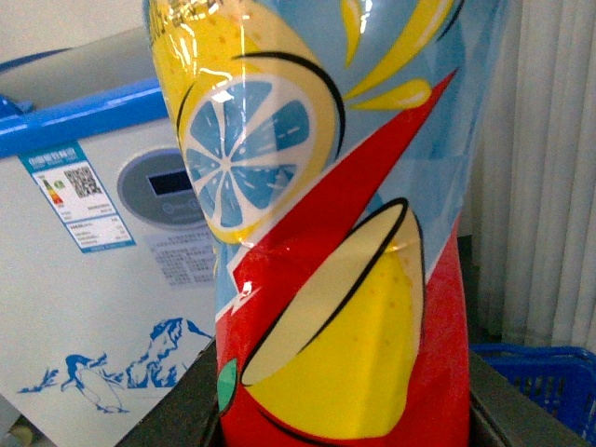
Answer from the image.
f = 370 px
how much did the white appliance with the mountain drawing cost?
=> the photo doesn't show what it cost, so i can't tell.
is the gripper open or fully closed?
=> it's partly open, with its fingers on either side of a package.
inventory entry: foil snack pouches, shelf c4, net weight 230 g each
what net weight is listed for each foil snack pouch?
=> 230 g
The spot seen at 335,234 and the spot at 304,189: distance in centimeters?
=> 0.9 centimetres
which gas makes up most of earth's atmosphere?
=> nitrogen
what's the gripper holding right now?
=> a shiny, colorful package with fruit pictures
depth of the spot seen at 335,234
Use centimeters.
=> 6.0 centimetres
